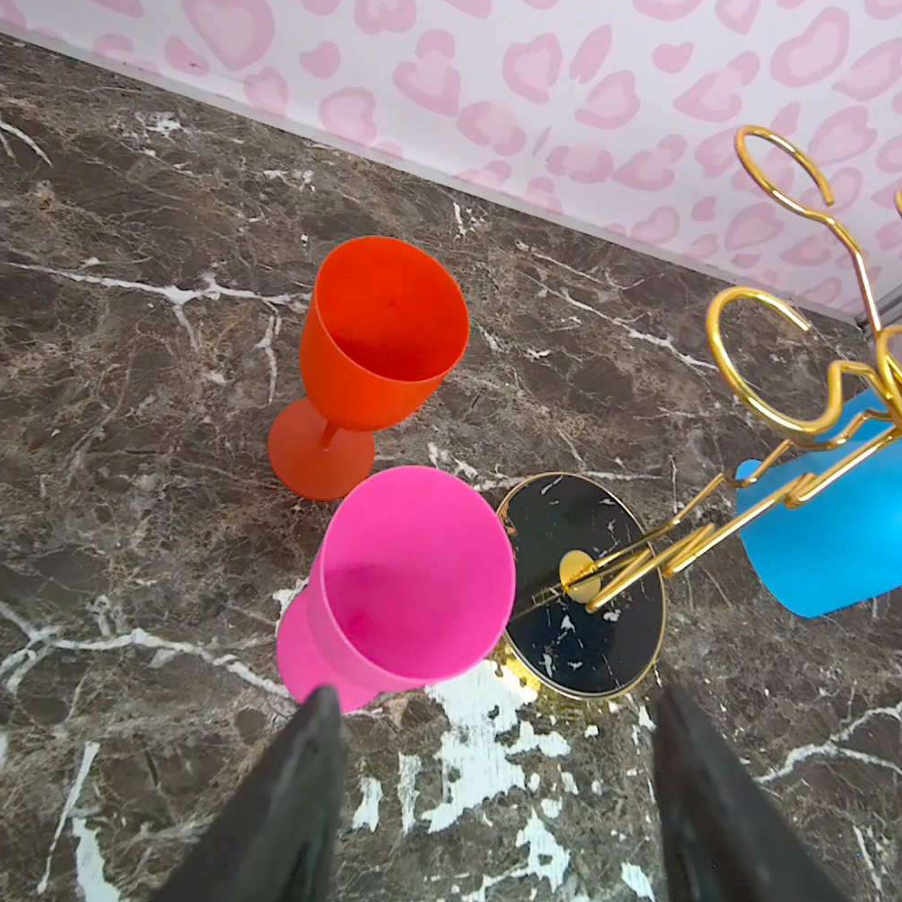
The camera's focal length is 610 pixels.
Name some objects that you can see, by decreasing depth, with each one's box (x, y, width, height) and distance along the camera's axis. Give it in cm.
orange plastic goblet: [267, 236, 203, 264], 36.7 cm
pink plastic goblet: [277, 466, 239, 246], 32.7 cm

